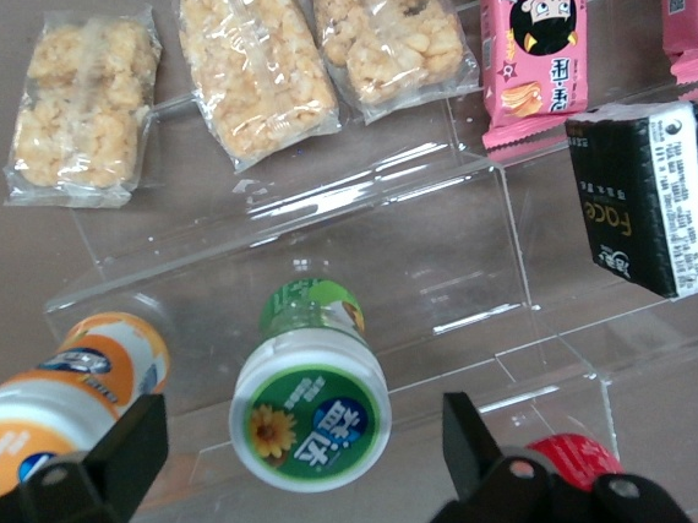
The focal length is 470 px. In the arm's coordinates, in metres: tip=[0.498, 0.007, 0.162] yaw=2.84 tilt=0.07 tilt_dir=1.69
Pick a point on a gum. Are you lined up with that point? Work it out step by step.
Gum: pixel (310, 401)
Where the gripper would land: (308, 398)
Offset right in the image ≈ 0.001 m
Offset up in the image ≈ -0.001 m
Image right, in the arm's axes = (cos(yaw), sin(yaw)) = (cos(2.84), sin(2.84)) = (-0.955, 0.297)
Image up, in the arm's axes = (-sin(yaw), cos(yaw)) = (-0.297, -0.955)
Move = offset right × image right + offset up × image up = 0.001 × (-0.955, 0.297) + (-0.001) × (-0.297, -0.955) = (-0.001, 0.001) m
New position = tip + move = (0.498, 0.007) + (-0.001, 0.001) = (0.497, 0.008) m
Distance to move = √((-0.001)² + 0.001²) = 0.001 m
Lined up (within 0.02 m)? 0.001 < 0.02, so yes
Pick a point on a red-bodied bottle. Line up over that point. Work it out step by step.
Red-bodied bottle: pixel (566, 457)
Where the gripper would land: (308, 398)
Offset right in the image ≈ 0.094 m
Offset up in the image ≈ -0.034 m
Image right, in the arm's axes = (cos(yaw), sin(yaw)) = (cos(2.84), sin(2.84)) = (-0.955, 0.297)
Image up, in the arm's axes = (-sin(yaw), cos(yaw)) = (-0.297, -0.955)
Move = offset right × image right + offset up × image up = 0.094 × (-0.955, 0.297) + (-0.034) × (-0.297, -0.955) = (-0.080, 0.060) m
New position = tip + move = (0.498, 0.007) + (-0.080, 0.060) = (0.418, 0.067) m
Distance to move = √((-0.080)² + 0.060²) = 0.100 m
Lined up before moving (within 0.02 m)? 0.100 ≥ 0.02, so no
